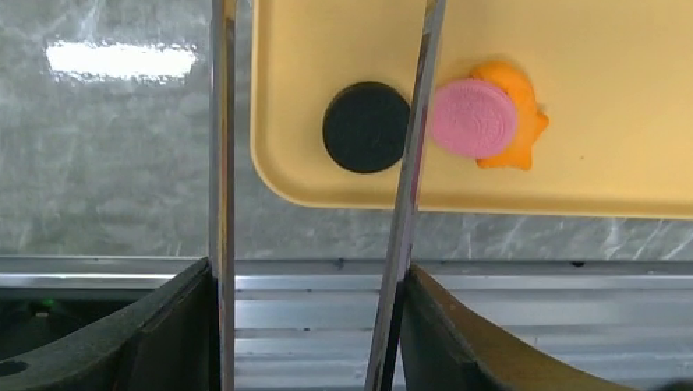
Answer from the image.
Moving the pink round cookie which way, right or left, would make it more off-centre in the picture?
[1] left
[2] right
2

Suppose the picture is rotated 360 degrees. Which side of the gripper would the pink round cookie then be on, left or right?
[1] left
[2] right
2

